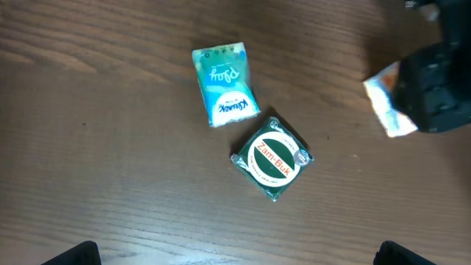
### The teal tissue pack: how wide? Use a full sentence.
Width-wise, the teal tissue pack comes in at 4.8 cm.

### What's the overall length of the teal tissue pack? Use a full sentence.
Lengthwise, the teal tissue pack comes in at around 7.4 cm.

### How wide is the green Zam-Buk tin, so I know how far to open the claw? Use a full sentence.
The green Zam-Buk tin measures 6.2 cm across.

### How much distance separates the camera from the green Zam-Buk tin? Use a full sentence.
The green Zam-Buk tin sits 29.1 cm from the camera.

